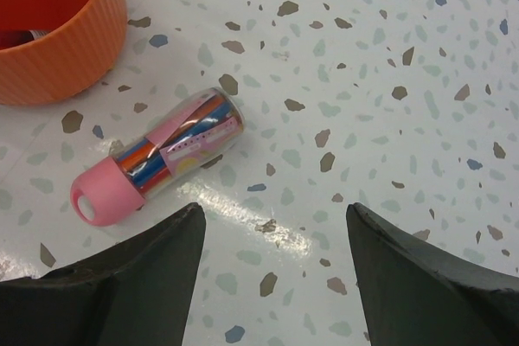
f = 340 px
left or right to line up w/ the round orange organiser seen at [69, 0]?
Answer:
Left
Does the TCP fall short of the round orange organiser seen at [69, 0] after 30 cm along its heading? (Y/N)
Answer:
N
